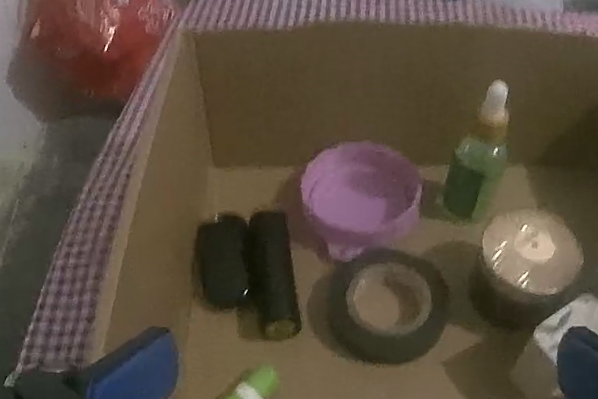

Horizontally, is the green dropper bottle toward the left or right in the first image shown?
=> right
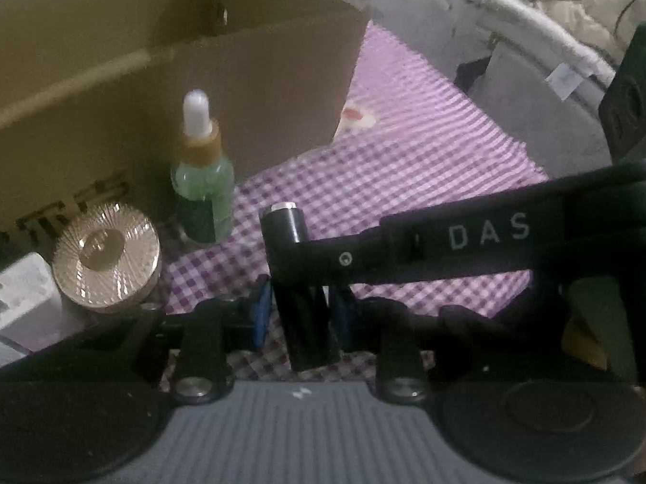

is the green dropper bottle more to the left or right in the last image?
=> left
